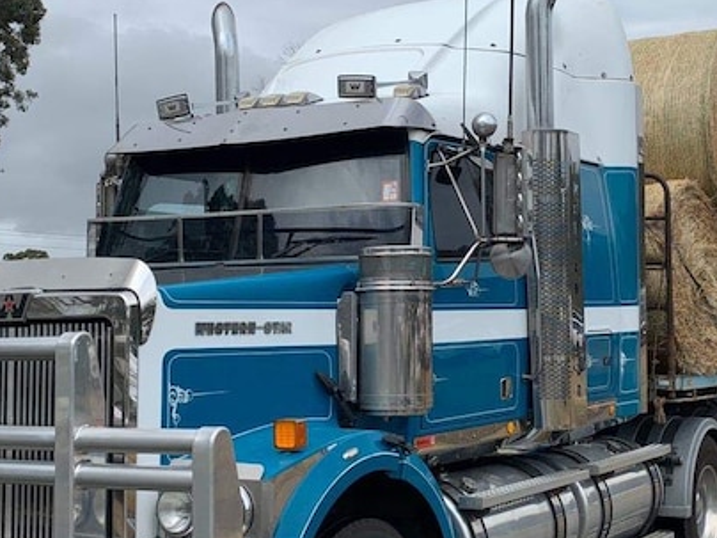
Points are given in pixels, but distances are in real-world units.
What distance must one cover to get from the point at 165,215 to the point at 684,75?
442 cm

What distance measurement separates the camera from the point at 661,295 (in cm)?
767

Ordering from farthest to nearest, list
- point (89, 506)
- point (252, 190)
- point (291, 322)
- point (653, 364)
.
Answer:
point (653, 364) → point (252, 190) → point (291, 322) → point (89, 506)

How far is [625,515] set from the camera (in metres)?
6.69

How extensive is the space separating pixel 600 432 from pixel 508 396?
1.71m

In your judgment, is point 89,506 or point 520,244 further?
point 520,244

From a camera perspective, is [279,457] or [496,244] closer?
[279,457]

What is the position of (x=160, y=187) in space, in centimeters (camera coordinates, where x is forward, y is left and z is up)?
(557, 91, 37)

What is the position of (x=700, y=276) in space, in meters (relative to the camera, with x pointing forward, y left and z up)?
(7.89, -2.29, -0.05)

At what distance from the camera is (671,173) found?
27.0 feet

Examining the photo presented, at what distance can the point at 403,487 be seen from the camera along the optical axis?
4.54 meters

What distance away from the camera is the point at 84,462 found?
3602mm

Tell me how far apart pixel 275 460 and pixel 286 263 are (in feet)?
4.07

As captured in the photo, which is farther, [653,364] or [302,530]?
[653,364]

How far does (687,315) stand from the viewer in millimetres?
7788

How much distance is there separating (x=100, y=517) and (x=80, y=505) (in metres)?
0.08

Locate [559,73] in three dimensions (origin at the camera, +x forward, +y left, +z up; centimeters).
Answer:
(653, -110, 106)

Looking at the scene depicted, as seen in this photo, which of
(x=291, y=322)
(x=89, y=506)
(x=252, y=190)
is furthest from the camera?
(x=252, y=190)

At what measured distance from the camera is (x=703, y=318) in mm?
7894

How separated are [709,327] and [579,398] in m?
2.18

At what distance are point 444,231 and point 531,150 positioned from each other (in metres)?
0.80

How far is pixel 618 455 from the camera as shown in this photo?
6.72 metres

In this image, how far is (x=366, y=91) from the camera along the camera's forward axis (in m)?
5.16
